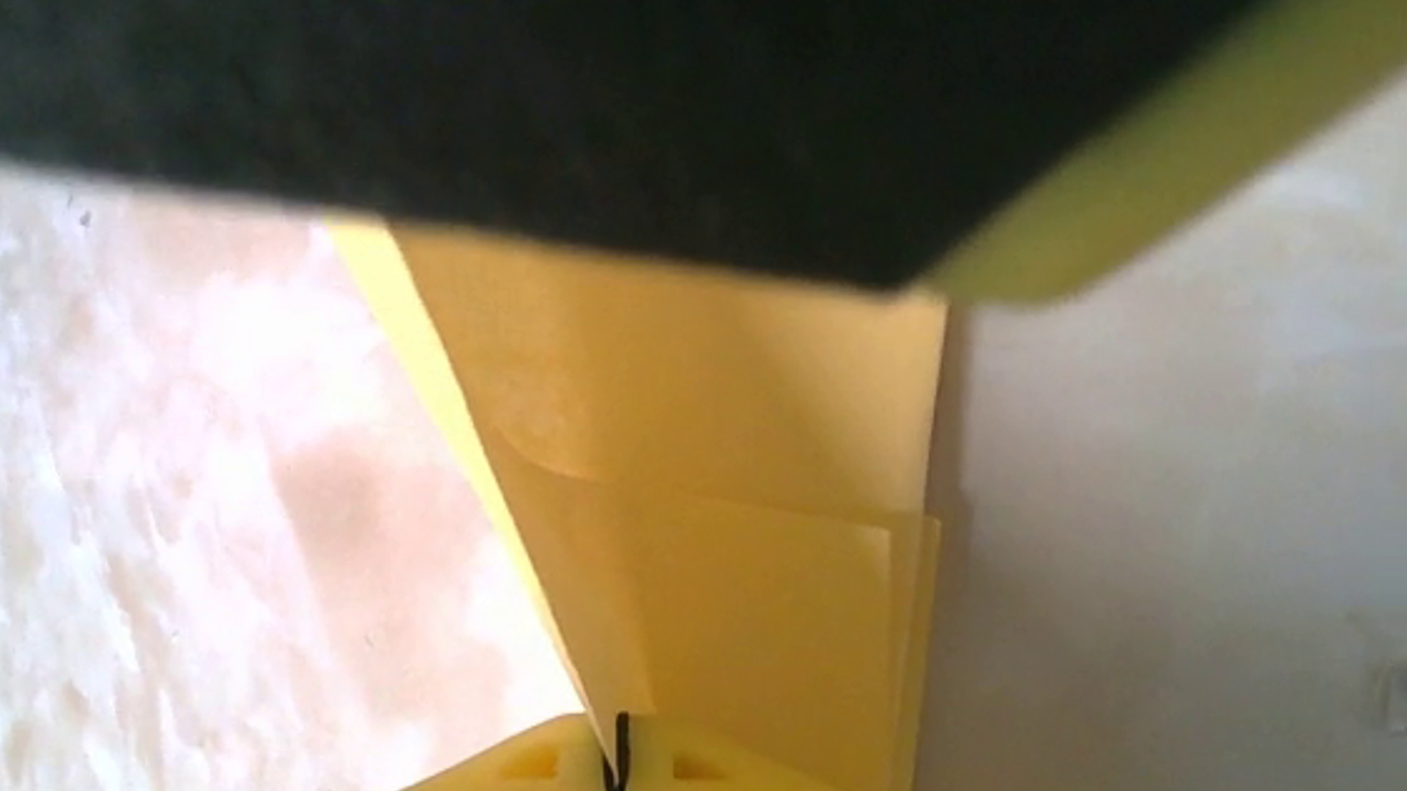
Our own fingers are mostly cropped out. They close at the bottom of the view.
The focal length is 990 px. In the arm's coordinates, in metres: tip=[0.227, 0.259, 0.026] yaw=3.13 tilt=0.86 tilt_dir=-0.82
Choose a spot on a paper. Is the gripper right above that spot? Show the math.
Paper: at (739, 436)
Going straight down, the gripper lands at: (719, 737)
Offset right in the picture ≈ 0.007 m
Offset up in the picture ≈ 0.032 m
Picture right, in the arm's axes = (cos(yaw), sin(yaw)) = (cos(3.13), sin(3.13)) = (-1.000, 0.012)
Picture up, in the arm's axes = (-sin(yaw), cos(yaw)) = (-0.012, -1.000)
Move = offset right * picture right + offset up * picture up = 0.007 * (-1.000, 0.012) + 0.032 * (-0.012, -1.000) = (-0.007, -0.032) m
New position = tip + move = (0.227, 0.259) + (-0.007, -0.032) = (0.220, 0.227) m
Length of the move = sqrt((-0.007)^2 + (-0.032)^2) = 0.033 m
Lined up (within 0.02 m)? 0.033 >= 0.02, so no
